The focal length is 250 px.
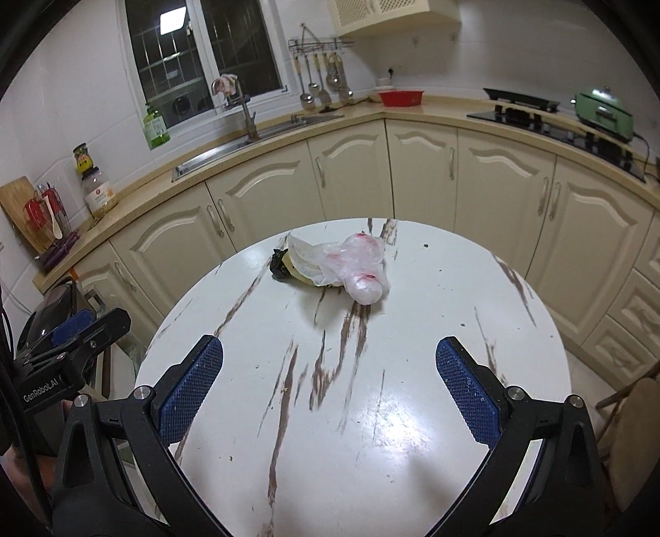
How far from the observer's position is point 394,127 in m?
1.04

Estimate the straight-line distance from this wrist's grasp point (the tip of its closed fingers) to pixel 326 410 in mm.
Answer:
137

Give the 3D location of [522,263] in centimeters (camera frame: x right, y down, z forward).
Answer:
(79.5, -1.3, 81.9)

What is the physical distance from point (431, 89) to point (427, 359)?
1650mm

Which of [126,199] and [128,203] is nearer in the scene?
[128,203]

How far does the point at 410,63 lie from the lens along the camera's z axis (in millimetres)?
1206

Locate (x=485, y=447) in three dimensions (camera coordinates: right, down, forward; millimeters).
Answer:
(139, 159, 150)

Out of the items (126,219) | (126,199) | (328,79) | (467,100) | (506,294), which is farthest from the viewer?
(328,79)

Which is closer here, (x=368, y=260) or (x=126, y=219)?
(x=368, y=260)

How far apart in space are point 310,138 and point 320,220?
37.9cm

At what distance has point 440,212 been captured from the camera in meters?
1.09

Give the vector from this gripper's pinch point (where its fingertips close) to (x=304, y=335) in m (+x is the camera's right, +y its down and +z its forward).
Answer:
(-0.028, 0.045, 0.168)

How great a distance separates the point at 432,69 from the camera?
43.92 inches

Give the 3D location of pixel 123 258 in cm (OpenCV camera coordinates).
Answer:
(-76.5, -3.2, 73.8)

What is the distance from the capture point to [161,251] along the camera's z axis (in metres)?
0.82

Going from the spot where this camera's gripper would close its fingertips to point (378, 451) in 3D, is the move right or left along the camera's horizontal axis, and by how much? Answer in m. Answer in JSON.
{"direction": "right", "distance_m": 0.044}

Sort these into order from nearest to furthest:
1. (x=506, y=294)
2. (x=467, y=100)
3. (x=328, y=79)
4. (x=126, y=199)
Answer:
(x=506, y=294) < (x=126, y=199) < (x=467, y=100) < (x=328, y=79)

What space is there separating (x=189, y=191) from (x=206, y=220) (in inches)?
5.32

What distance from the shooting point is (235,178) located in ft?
2.86

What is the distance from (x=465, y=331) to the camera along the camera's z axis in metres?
0.25

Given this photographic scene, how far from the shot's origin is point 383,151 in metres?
1.15

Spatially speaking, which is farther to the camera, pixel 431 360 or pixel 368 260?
pixel 368 260

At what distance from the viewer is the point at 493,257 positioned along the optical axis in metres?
0.32

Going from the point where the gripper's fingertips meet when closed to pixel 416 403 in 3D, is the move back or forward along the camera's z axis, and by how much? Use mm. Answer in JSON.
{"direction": "forward", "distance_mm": 76}

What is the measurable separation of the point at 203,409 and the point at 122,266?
0.84 m

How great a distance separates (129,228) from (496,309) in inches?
40.90

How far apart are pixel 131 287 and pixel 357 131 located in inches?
46.05
